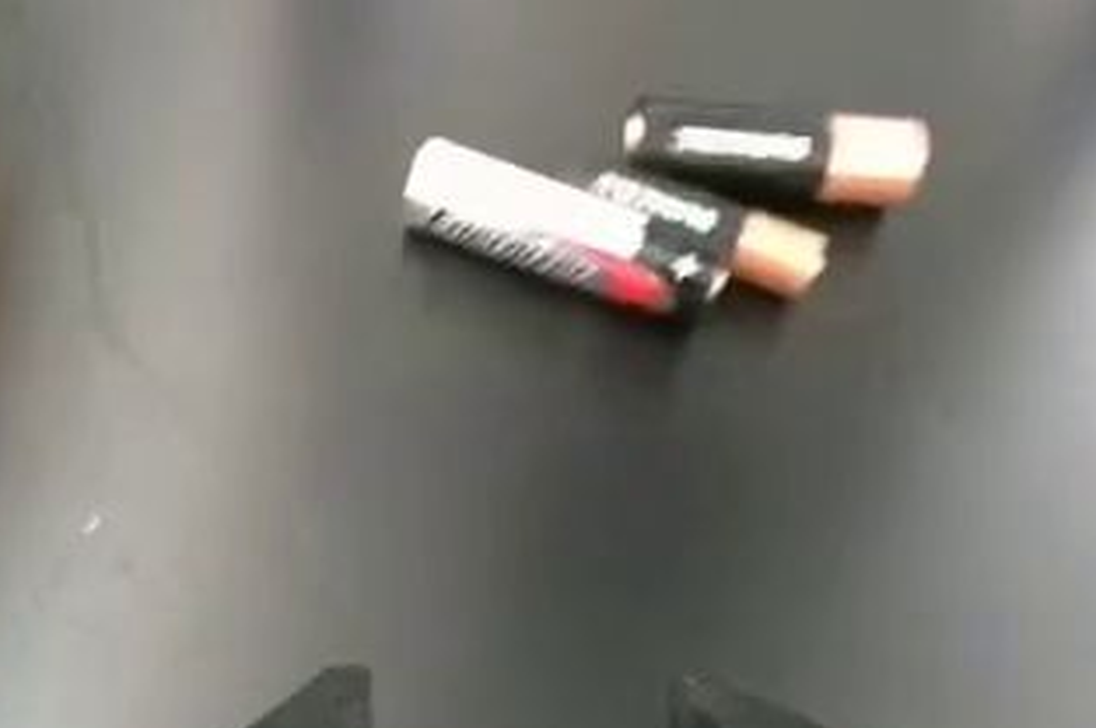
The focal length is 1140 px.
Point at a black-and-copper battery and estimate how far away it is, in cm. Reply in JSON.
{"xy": [779, 159], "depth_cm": 19.2}
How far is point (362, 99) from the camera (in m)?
0.21
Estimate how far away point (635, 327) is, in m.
0.19
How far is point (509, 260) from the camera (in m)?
0.19
